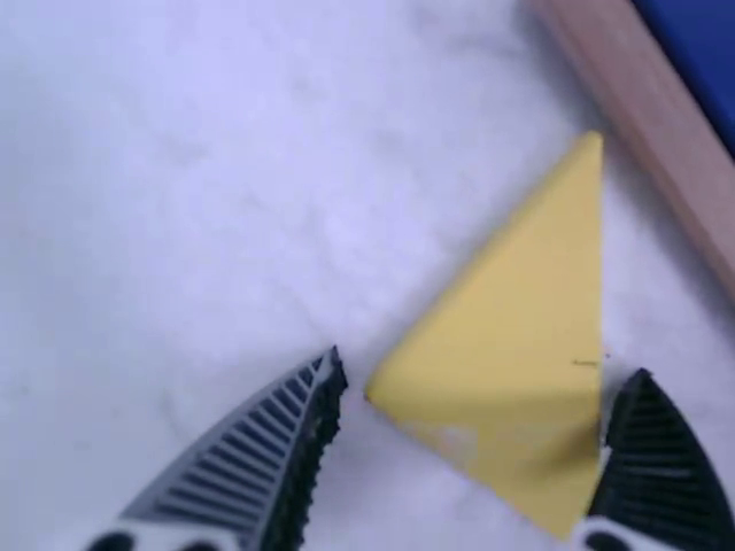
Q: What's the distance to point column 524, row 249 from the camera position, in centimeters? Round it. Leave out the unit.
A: 11
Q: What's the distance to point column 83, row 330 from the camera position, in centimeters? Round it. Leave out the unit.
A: 12
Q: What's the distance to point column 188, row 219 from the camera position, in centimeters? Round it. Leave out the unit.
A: 11
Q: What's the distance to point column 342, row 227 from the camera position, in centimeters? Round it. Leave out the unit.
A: 11
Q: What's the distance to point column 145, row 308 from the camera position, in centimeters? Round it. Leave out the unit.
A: 12
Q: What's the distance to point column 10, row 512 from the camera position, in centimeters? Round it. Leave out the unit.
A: 14
